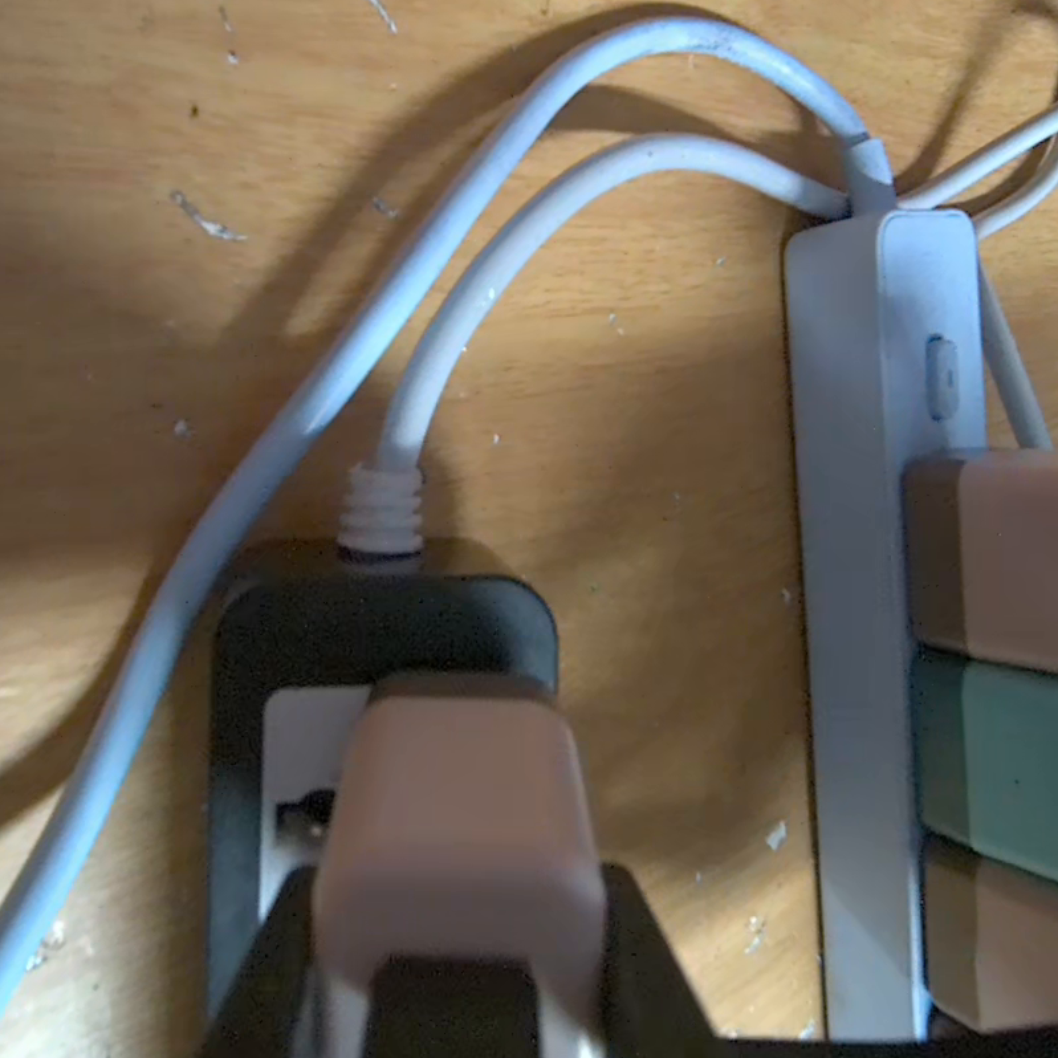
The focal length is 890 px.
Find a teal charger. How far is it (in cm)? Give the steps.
Pixel: (1049, 764)
Edges: (1033, 873), (1057, 676)
Size in pixels = sqrt((1057 - 1033)^2 + (873 - 676)^2) = 198 px
Real size ≈ 4.1 cm
Distance = focal length * real size / size in pixels = 890 * 4.1 / 198 = 18.4 cm
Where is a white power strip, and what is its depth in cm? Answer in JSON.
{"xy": [881, 272], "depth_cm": 20.4}
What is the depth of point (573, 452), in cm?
18.9
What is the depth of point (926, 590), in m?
0.20
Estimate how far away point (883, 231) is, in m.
0.20
